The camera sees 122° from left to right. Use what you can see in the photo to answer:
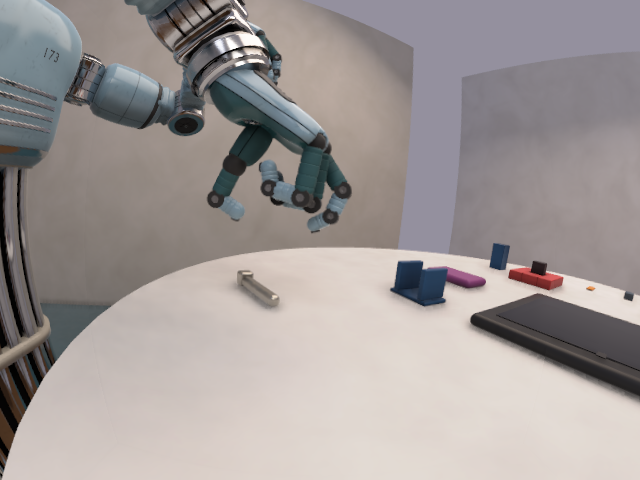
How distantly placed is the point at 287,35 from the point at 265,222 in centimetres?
147.6

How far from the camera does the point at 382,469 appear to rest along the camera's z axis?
96mm

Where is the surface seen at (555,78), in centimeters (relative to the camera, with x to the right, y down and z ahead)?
(221.3, -151.7, 191.0)

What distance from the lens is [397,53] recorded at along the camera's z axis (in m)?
2.42

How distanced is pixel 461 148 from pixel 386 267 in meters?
3.13

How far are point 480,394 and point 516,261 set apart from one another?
291.1cm

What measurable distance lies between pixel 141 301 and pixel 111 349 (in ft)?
0.29

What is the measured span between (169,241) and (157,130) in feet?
2.46

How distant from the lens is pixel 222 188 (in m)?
0.22

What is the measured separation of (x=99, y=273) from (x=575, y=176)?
3777 millimetres

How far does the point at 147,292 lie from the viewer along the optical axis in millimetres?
257

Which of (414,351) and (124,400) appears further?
(414,351)

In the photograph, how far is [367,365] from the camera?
18.3 cm

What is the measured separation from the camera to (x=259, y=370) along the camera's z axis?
165mm

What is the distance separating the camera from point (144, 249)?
1.77 metres

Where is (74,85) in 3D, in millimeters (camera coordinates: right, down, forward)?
(-477, -300, 389)

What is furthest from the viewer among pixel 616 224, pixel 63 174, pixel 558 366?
pixel 616 224

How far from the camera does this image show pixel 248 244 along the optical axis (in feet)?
6.93

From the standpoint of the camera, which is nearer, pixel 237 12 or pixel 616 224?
pixel 237 12

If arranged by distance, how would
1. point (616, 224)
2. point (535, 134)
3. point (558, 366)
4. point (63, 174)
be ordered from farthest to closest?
1. point (535, 134)
2. point (616, 224)
3. point (63, 174)
4. point (558, 366)

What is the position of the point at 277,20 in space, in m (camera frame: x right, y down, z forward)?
(-0.329, -1.699, 1.875)

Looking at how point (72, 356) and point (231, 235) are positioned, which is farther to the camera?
point (231, 235)

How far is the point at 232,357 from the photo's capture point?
17.4cm
